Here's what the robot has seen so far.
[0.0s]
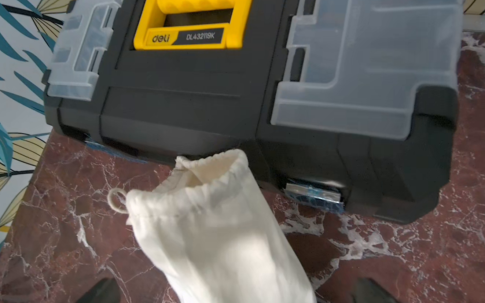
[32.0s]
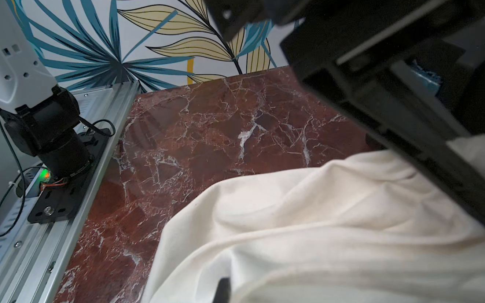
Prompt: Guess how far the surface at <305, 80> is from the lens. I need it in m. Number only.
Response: 0.082

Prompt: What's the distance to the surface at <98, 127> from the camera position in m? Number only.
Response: 0.511

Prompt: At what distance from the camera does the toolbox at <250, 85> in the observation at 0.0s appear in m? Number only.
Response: 0.182

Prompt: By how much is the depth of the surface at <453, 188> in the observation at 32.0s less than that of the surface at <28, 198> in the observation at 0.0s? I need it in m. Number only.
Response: 0.457

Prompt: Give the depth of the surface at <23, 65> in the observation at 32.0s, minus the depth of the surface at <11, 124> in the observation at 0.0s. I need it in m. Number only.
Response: -0.263

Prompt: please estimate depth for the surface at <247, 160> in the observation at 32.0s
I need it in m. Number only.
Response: 0.396

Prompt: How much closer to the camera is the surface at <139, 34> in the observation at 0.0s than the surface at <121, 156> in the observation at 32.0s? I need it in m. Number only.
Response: 0.203

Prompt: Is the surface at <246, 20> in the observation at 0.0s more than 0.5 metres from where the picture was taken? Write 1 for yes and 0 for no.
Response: 0

